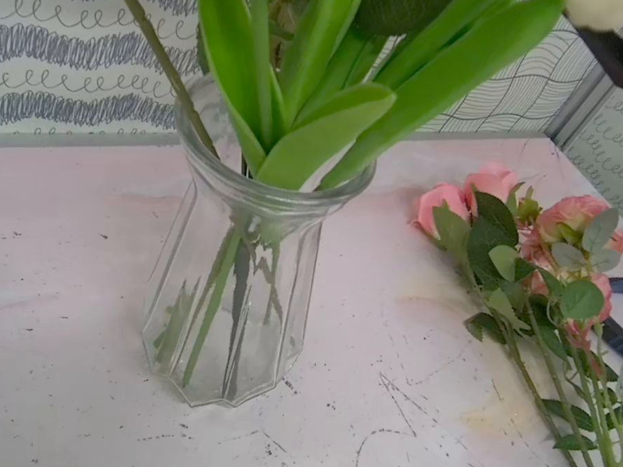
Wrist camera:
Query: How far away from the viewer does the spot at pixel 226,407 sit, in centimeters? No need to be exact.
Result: 31 cm
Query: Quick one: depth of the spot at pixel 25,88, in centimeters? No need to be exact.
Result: 41 cm
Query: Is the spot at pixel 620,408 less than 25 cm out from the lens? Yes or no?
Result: no
